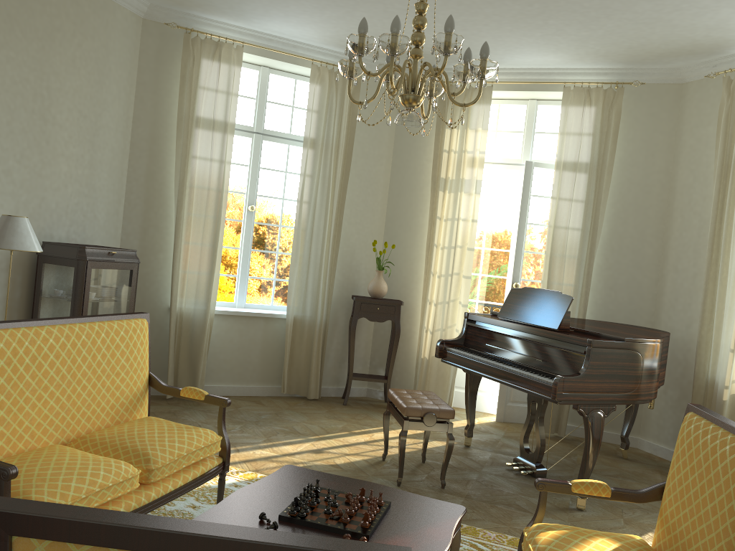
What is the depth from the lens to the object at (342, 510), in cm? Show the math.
Opposite edges: (279, 521), (390, 502)
Physical size parallel to the image plane ≈ 45.3 cm
Size in pixels = sqrt((390 - 279)^2 + (521 - 502)^2) = 113 px
Focal length ≈ 640 px
Distance = focal length * physical size / size in pixels = 640 * 45.3 / 113 = 256.6 cm
